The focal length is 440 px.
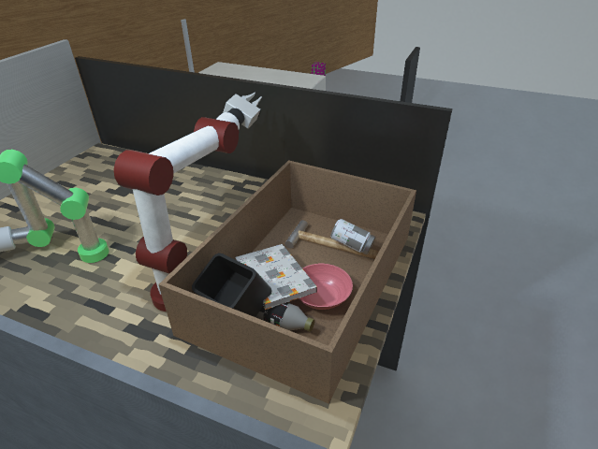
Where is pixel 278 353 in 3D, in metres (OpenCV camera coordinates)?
(-0.041, 0.256, 0.864)

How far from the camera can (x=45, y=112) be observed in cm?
158.8

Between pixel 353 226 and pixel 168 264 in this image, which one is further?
pixel 353 226

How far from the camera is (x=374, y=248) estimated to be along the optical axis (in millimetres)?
1271

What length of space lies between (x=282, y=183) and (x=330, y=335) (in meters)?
0.509

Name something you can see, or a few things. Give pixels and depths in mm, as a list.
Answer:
- jar (353,237): 1181 mm
- bottle (286,317): 1000 mm
- bin (229,282): 1083 mm
- bowl (328,286): 1142 mm

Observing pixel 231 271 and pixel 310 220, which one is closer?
pixel 231 271

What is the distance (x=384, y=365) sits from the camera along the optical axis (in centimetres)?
198.7

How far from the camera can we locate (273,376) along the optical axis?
3.032ft

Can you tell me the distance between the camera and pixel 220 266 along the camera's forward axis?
105.8 cm

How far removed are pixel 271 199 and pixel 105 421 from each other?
0.758 m

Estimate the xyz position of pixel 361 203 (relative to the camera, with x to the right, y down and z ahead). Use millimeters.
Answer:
(188, -63, 1305)

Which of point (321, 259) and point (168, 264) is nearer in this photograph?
point (168, 264)

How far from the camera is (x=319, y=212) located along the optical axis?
140.0 cm

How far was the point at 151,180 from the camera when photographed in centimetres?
87.6

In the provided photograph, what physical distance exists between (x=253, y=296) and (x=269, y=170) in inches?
28.81

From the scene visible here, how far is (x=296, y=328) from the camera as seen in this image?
3.309 ft

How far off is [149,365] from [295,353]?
356 millimetres
